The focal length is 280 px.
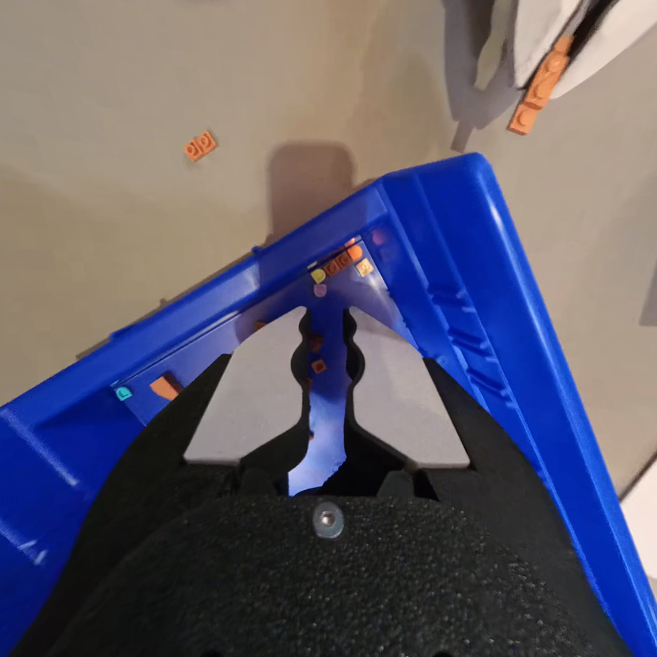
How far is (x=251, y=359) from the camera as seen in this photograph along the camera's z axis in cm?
9.3

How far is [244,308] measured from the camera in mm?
173

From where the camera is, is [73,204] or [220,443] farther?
[73,204]

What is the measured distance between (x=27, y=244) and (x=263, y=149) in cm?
14.4

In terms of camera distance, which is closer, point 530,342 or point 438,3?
point 530,342

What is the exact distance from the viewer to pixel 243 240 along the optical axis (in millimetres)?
165

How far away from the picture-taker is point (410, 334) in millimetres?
186

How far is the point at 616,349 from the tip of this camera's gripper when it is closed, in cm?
22.1

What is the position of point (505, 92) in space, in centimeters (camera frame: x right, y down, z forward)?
(10.3, -13.7, 16.0)

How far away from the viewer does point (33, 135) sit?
14.5 centimetres

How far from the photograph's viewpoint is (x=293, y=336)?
10.5 cm

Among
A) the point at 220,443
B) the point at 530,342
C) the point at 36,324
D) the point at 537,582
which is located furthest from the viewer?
the point at 36,324

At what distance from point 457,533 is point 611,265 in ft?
0.767

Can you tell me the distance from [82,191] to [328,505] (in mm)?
201

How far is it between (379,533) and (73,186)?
0.702ft

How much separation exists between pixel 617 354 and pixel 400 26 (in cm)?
25.8

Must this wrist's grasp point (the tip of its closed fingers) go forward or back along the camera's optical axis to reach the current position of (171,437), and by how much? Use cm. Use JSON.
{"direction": "back", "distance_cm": 7.7}

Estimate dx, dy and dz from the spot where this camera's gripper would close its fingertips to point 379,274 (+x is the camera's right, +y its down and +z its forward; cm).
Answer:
(3.3, -2.6, 3.2)

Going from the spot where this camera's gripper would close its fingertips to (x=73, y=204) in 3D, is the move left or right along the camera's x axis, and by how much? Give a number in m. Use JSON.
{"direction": "left", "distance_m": 0.141}

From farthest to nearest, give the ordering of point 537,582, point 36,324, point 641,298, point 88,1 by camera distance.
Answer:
point 641,298, point 36,324, point 88,1, point 537,582

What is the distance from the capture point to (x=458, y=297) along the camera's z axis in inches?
4.28

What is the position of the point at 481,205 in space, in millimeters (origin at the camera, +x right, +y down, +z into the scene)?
(42, -34, 76)

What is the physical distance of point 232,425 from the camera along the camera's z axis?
0.232 feet

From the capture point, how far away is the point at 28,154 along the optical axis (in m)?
0.146

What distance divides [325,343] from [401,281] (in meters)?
0.063

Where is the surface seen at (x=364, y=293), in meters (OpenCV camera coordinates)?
(0.023, -0.022, 0.178)
